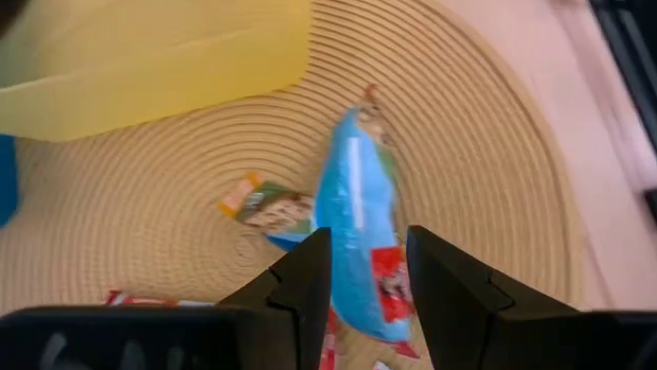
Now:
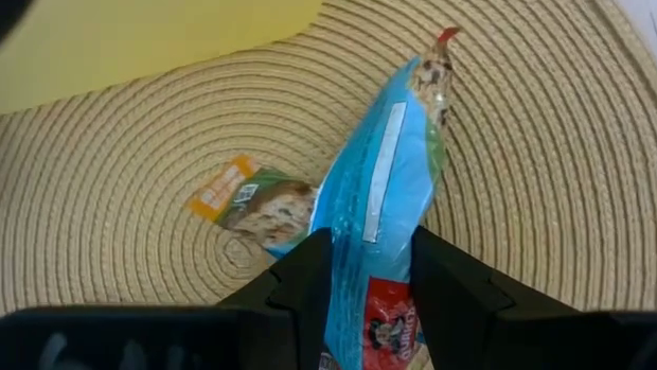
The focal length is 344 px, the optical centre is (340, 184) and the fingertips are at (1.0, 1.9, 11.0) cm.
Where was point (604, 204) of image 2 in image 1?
[508, 205]
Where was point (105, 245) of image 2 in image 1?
[137, 244]
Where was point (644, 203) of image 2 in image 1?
[535, 203]
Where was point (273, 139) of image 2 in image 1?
[272, 160]
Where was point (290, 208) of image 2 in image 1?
[286, 209]
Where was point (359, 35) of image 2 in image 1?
[335, 86]
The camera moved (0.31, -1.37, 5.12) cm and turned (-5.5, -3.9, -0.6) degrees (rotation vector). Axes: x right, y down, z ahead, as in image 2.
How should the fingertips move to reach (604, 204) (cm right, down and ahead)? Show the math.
In image 1: (508, 205)
Lens distortion: small
Corrected for the turn = (508, 205) rotated by (5.5, 3.9, 0.6) degrees = (538, 174)
Parallax in x = 538 - 604 = -66 px
Pixels from centre = 538 - 340 = 198 px
Depth = (focal length × move right - pixels from centre × move ahead) / parallax = (344 × 0.31 - 198 × 5.12) / (-66) = (106.64 - 1013.76) / (-66) = -907.12 / (-66) = 13.7 cm
Right of the camera = (x - centre x) × depth / focal length = (604 - 340) × 13.7 / 344 = 10.5 cm
Down from the camera = (y - centre y) × depth / focal length = (204 - 184) × 13.7 / 344 = 0.8 cm
Offset = (right, down, depth) - fingertips = (10.5, 0.8, 13.7) - (1.0, 1.9, 11.0) = (9.5, -1.1, 2.7) cm
Between the fingers? no
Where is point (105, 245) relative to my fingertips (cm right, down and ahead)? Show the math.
In image 1: (137, 244)
Lens distortion: small
Corrected for the turn = (137, 244) rotated by (5.5, 3.9, 0.6) degrees = (169, 207)
Parallax in x = 169 - 105 = 64 px
Pixels from centre = 169 - 340 = -171 px
Depth = (focal length × move right - pixels from centre × move ahead) / parallax = (344 × 0.31 - (-171) × 5.12) / 64 = (106.64 - (-875.52)) / 64 = 982.16 / 64 = 15.3 cm
Right of the camera ≈ -10.6 cm
Down from the camera ≈ 2.8 cm
Offset = (right, down, depth) - fingertips = (-10.6, 2.8, 15.3) - (1.0, 1.9, 11.0) = (-11.6, 0.9, 4.3) cm
Between the fingers? no
